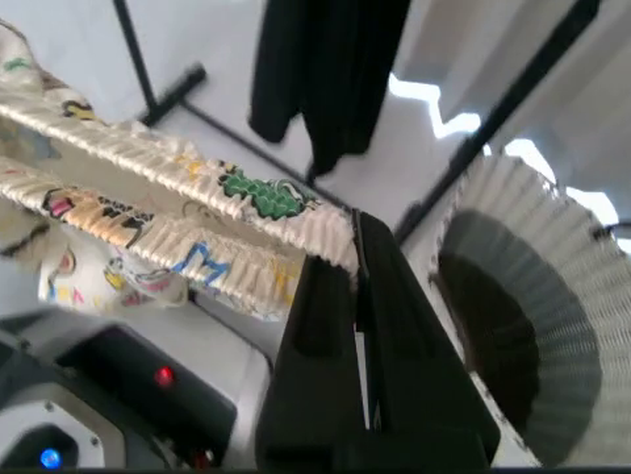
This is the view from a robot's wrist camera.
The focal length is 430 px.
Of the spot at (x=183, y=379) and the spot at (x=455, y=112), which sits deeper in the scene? spot at (x=455, y=112)
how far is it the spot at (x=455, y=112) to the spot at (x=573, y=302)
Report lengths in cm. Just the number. 65.5
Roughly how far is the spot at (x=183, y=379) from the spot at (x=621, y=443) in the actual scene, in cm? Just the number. 65.6
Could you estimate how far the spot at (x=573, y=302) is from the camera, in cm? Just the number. 75.6
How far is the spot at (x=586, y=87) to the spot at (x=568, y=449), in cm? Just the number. 79.1
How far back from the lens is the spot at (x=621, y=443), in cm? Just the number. 59.6
